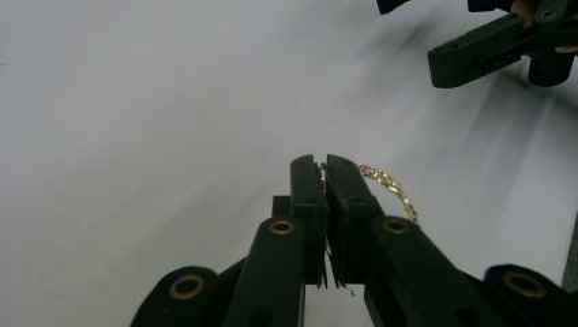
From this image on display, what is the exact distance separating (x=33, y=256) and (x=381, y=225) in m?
0.16

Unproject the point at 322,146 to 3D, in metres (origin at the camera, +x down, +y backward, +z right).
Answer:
(-0.011, -0.184, 0.021)

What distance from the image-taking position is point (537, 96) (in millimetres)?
229

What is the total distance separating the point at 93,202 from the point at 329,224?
127 millimetres

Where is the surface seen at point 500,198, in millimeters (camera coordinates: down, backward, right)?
(21, -178, 129)

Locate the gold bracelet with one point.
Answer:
(391, 187)

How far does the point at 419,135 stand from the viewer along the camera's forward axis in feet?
0.65

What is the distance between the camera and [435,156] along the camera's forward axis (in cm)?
19.0

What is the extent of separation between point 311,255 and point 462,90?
0.21 meters

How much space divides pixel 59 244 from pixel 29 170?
0.159 feet

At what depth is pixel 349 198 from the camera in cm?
8.1

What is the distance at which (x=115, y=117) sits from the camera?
0.587 feet

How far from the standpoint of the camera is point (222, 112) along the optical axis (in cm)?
19.0

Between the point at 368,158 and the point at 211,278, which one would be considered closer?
the point at 211,278

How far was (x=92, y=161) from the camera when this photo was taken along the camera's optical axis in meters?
0.16

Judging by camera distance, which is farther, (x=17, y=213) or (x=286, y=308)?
(x=17, y=213)

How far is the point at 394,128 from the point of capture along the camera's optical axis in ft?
0.65

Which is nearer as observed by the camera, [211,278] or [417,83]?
[211,278]
